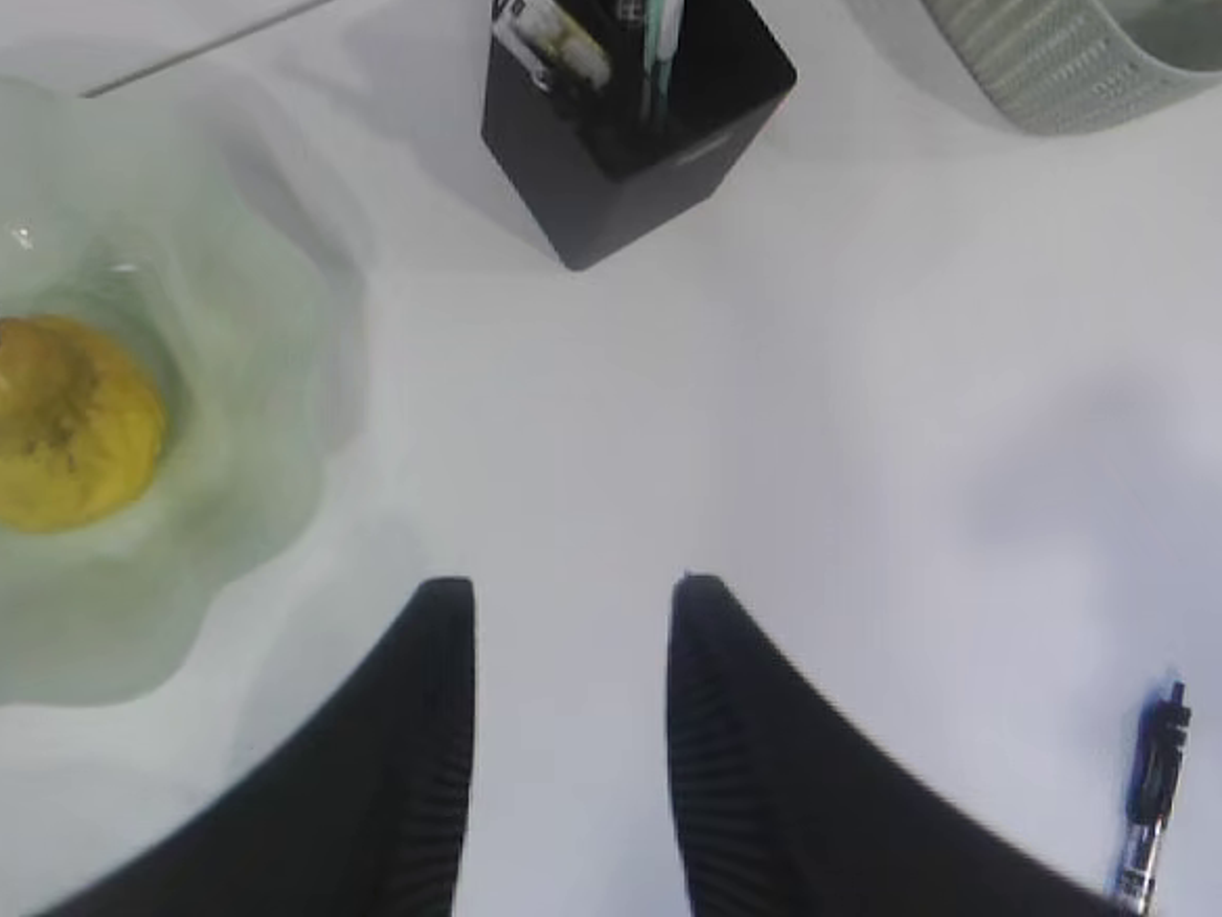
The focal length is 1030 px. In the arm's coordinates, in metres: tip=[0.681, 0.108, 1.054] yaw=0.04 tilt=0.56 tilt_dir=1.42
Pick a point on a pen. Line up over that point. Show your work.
Pen: pixel (1162, 740)
Spot straight below the gripper: (477, 589)
Gap right in the image ≈ 0.268 m
Gap up in the image ≈ -0.055 m
Image right, in the arm's axes = (cos(yaw), sin(yaw)) = (cos(0.04), sin(0.04)) = (0.999, 0.040)
Image up, in the arm's axes = (-sin(yaw), cos(yaw)) = (-0.040, 0.999)
Move = gap right × image right + gap up × image up = 0.268 × (0.999, 0.040) + (-0.055) × (-0.040, 0.999) = (0.270, -0.044) m
New position = tip + move = (0.681, 0.108) + (0.270, -0.044) = (0.951, 0.064) m
Distance to move = √(0.270² + (-0.044)²) = 0.274 m
Lined up to begin with (within 0.02 m)? 0.274 ≥ 0.02, so no
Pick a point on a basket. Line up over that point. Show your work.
Basket: pixel (1072, 53)
Spot straight below the gripper: (477, 589)
Gap right in the image ≈ 0.213 m
Gap up in the image ≈ 0.200 m
Image right, in the arm's axes = (cos(yaw), sin(yaw)) = (cos(0.04), sin(0.04)) = (0.999, 0.040)
Image up, in the arm's axes = (-sin(yaw), cos(yaw)) = (-0.040, 0.999)
Move = gap right × image right + gap up × image up = 0.213 × (0.999, 0.040) + 0.200 × (-0.040, 0.999) = (0.205, 0.208) m
New position = tip + move = (0.681, 0.108) + (0.205, 0.208) = (0.886, 0.316) m
Distance to move = √(0.205² + 0.208²) = 0.292 m
Lined up to begin with (within 0.02 m)? 0.292 ≥ 0.02, so no
